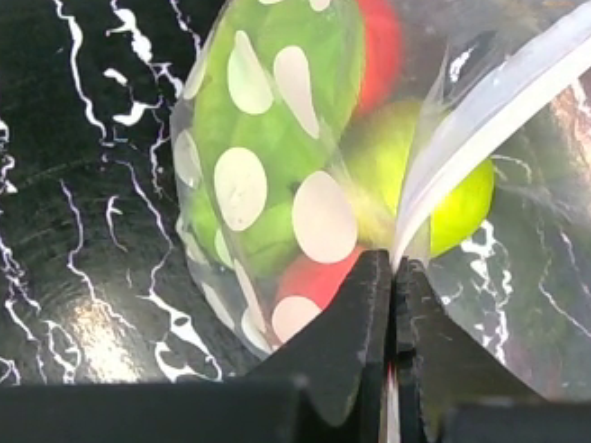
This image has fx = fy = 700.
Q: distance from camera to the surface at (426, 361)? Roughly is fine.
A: 3 inches
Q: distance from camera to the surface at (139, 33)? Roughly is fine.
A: 14 inches
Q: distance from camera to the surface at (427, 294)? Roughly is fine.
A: 5 inches
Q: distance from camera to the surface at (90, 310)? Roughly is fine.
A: 14 inches
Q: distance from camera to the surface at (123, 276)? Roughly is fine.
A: 14 inches
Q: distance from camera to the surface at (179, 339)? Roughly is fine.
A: 15 inches
